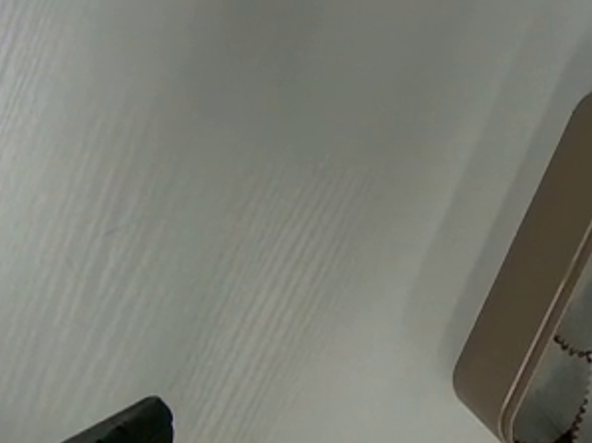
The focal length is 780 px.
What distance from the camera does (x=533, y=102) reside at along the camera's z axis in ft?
1.237

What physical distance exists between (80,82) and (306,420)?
0.615ft

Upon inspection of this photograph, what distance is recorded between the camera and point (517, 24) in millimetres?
366

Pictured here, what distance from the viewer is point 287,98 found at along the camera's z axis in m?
0.349

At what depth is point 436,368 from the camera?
0.398 m

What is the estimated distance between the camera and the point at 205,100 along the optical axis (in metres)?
0.341

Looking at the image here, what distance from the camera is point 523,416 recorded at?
0.385 m

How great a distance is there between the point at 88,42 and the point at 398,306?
7.16 inches

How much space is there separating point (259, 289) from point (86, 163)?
9.2 cm

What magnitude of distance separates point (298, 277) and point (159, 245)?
6.5 centimetres

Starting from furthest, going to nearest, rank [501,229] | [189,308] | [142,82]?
[501,229] > [189,308] > [142,82]

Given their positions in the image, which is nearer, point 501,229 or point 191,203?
point 191,203

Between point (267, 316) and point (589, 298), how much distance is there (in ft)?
0.530

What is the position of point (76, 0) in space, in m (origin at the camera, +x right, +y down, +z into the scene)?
(-0.082, -0.083, 0.321)

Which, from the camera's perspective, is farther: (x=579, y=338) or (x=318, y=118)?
(x=579, y=338)

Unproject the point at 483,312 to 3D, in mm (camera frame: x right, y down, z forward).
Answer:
(97, 47, 392)

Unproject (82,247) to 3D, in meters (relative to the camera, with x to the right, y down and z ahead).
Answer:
(-0.089, 0.012, 0.342)

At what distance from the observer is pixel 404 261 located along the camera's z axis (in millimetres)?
380

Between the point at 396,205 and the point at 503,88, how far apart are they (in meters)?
0.076

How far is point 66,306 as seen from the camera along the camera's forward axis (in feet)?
1.137

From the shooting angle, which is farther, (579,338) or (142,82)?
(579,338)

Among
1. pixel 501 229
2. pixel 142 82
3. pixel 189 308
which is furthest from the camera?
pixel 501 229

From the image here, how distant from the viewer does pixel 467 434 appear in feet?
1.356
